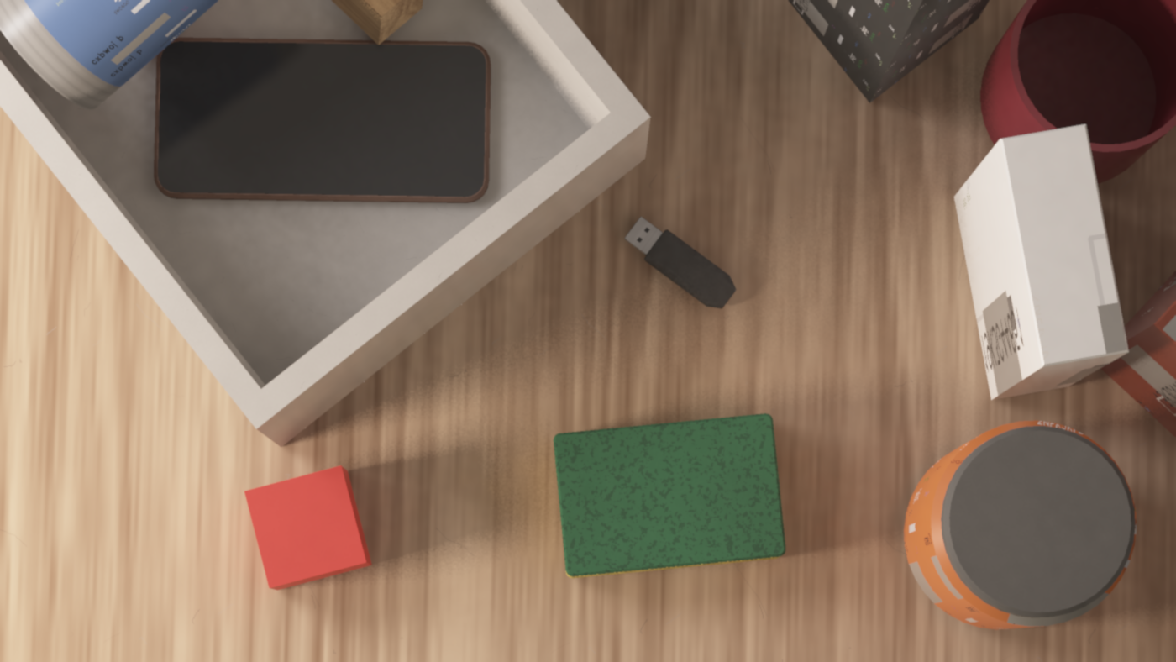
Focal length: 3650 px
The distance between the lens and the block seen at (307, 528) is 1.52 m.
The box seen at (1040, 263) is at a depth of 1.40 m.
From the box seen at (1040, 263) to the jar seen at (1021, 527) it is 0.10 m.
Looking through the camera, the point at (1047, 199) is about 1.40 m away.
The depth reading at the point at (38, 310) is 1.57 m.
